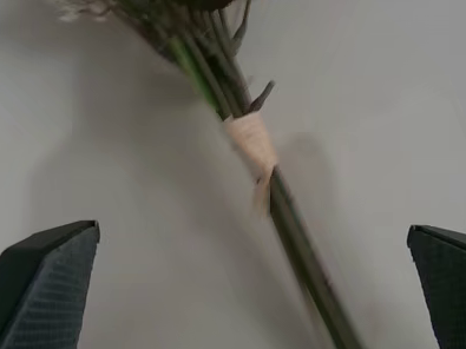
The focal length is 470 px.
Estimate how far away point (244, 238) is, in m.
0.17
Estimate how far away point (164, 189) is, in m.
0.17
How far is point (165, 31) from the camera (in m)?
0.15
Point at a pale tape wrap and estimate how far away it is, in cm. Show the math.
Position in the image: (254, 149)
Edge pixels: (247, 166), (276, 154)
Size in pixels = sqrt((276 - 247)^2 + (166 - 154)^2) = 31 px
True size ≈ 1.0 cm
Distance from the camera = focal length * true size / size in pixels = 470 * 1.0 / 31 = 15.2 cm
